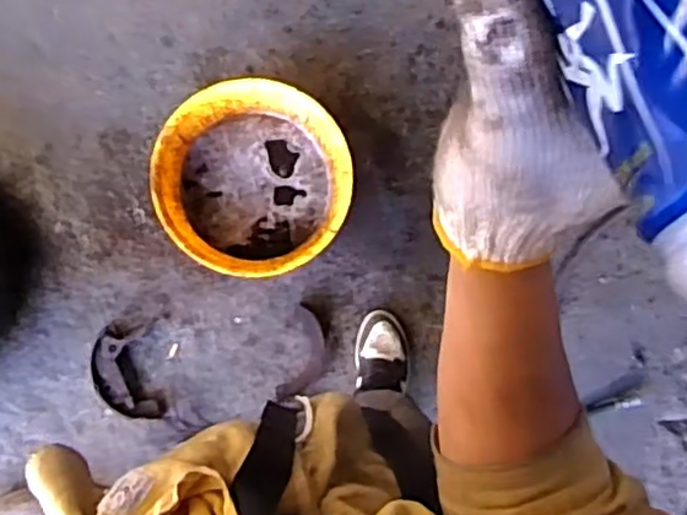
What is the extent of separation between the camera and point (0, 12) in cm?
149.5

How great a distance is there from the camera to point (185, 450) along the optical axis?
0.53 meters

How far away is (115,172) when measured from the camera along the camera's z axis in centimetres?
147.2

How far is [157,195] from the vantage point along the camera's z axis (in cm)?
135.9

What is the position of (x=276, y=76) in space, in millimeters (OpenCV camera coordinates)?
(-133, -361, 1505)

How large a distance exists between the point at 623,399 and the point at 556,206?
138.4cm

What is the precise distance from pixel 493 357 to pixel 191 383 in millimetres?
1211

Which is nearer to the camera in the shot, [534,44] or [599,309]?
[534,44]

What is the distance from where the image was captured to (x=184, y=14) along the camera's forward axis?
150.9 centimetres

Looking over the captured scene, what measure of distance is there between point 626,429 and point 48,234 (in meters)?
1.20

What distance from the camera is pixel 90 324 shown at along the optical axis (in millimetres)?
1457

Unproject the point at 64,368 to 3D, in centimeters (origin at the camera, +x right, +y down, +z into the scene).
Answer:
(-52.7, 21.0, 144.8)

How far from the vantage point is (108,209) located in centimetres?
146.8

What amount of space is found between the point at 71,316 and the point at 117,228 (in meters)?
0.19

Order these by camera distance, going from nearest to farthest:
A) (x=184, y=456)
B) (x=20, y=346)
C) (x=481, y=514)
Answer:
1. (x=481, y=514)
2. (x=184, y=456)
3. (x=20, y=346)

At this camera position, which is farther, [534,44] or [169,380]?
[169,380]

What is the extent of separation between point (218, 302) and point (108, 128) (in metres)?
0.40

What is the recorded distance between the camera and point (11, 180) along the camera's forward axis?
4.814 feet

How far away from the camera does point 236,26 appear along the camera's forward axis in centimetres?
149.6

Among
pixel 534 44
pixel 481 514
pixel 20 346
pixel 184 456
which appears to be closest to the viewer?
pixel 534 44

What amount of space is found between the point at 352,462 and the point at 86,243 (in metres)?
1.04

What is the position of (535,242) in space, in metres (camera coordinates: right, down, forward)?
(0.070, -0.006, 0.268)
